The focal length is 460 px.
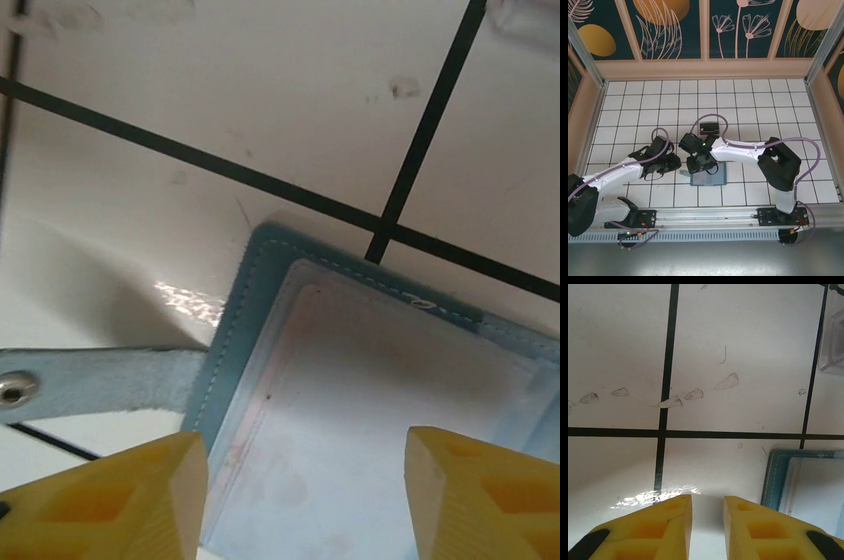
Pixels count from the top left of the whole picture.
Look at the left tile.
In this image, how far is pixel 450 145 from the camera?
10.1cm

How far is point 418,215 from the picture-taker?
0.348 feet

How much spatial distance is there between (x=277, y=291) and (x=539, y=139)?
6.8 centimetres

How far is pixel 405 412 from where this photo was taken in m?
0.12

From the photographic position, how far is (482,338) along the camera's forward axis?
0.11m

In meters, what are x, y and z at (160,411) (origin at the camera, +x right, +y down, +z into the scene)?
(-0.035, 0.038, 0.136)

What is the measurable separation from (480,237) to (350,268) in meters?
0.03

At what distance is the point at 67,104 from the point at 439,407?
120 millimetres

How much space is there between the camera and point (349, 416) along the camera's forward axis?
0.12 metres

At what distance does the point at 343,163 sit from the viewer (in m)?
0.11

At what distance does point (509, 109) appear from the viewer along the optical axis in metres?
0.10

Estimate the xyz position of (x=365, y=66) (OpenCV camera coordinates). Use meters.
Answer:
(0.019, -0.047, 0.100)

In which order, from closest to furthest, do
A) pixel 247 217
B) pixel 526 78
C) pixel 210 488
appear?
pixel 526 78 < pixel 247 217 < pixel 210 488

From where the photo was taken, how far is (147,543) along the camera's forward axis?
6.3 cm

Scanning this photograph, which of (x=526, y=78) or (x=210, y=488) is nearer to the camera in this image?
(x=526, y=78)

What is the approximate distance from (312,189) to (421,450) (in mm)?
62

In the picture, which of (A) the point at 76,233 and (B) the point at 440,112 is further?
(A) the point at 76,233

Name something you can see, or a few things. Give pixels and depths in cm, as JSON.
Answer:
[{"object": "card holder", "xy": [388, 385], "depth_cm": 11.5}]
